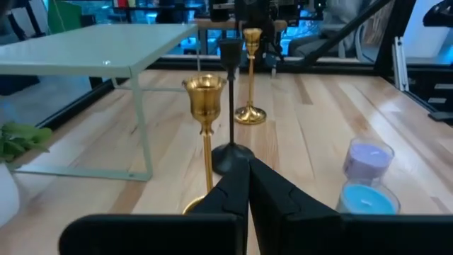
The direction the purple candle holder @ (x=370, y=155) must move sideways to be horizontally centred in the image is left.
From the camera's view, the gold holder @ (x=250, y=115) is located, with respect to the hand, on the right.
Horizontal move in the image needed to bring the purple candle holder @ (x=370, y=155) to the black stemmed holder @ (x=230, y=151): left.
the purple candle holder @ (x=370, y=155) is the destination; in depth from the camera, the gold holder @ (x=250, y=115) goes closer
